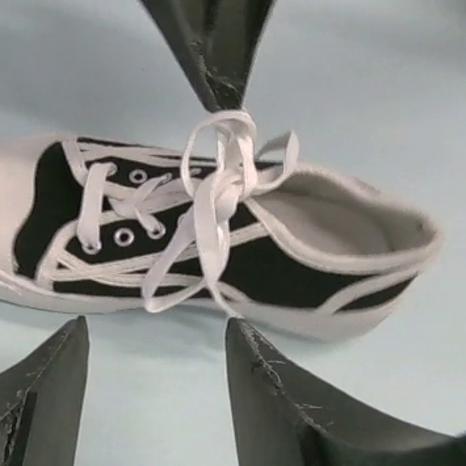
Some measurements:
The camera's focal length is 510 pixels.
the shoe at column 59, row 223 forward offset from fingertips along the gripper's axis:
9.4 centimeters.
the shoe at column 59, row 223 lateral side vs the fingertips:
Left.
